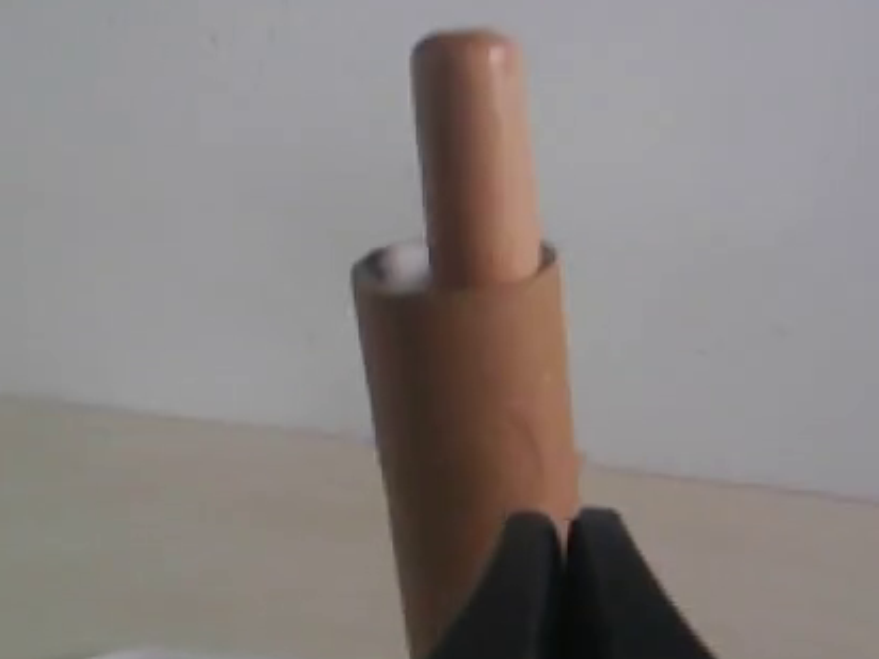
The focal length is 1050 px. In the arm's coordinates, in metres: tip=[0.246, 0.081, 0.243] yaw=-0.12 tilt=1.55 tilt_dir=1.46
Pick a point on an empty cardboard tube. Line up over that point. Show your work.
Empty cardboard tube: at (470, 457)
Spot straight below the gripper: below the picture
Error right in the picture ~ -0.024 m
Error up in the picture ~ 0.106 m
Picture right, in the arm's axes = (cos(yaw), sin(yaw)) = (cos(-0.12), sin(-0.12)) = (0.993, -0.120)
Picture up, in the arm's axes = (-sin(yaw), cos(yaw)) = (0.120, 0.993)
Move = error right * picture right + error up * picture up = -0.024 * (0.993, -0.120) + 0.106 * (0.120, 0.993) = (-0.011, 0.108) m
New position = tip + move = (0.246, 0.081) + (-0.011, 0.108) = (0.235, 0.189) m
Distance to move = sqrt((-0.011)**2 + 0.108**2) = 0.109 m
Lined up to begin with (within 0.02 m)? 0.109 >= 0.02, so no
